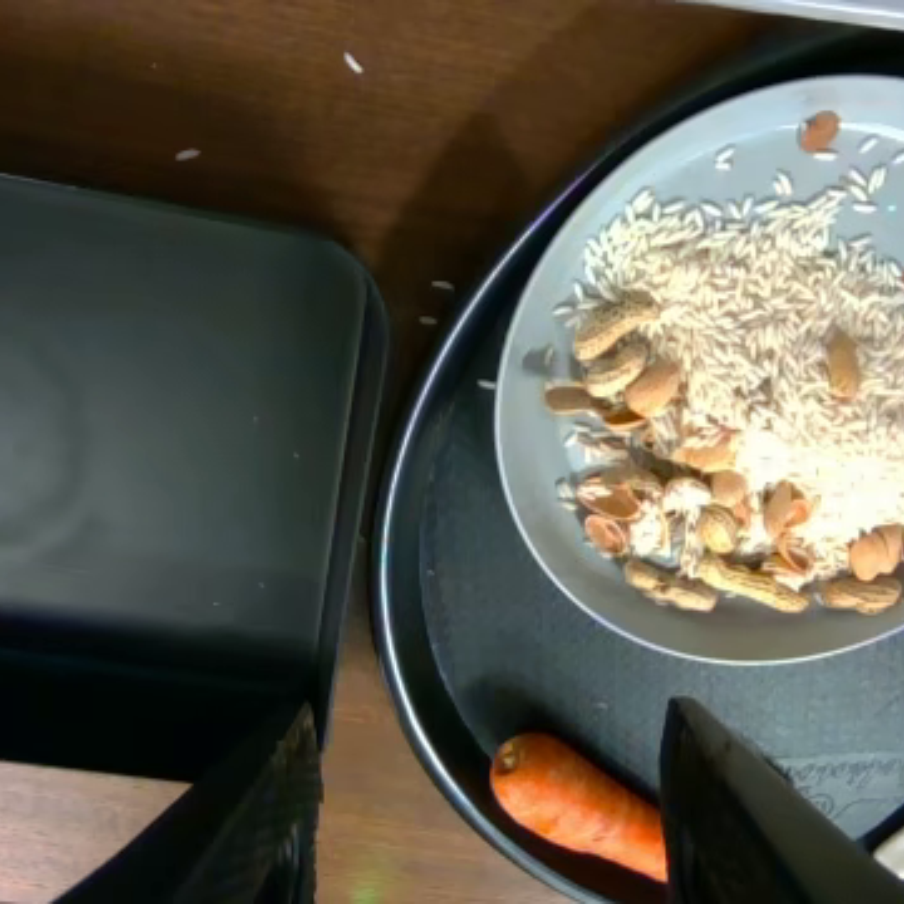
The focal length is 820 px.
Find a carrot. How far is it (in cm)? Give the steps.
Position in the image: (558, 794)
Endpoints: (562, 846), (608, 777)
Apparent size = √((608 − 562)² + (846 − 777)²) = 83 px
Physical size ≈ 3.0 cm
Depth = focal length × physical size ÷ apparent size = 820 × 3.0 ÷ 83 = 29.6 cm
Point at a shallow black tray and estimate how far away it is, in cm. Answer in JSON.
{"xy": [33, 405], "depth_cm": 26.0}
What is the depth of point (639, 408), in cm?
24.2
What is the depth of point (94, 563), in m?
0.284
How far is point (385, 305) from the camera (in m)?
0.252
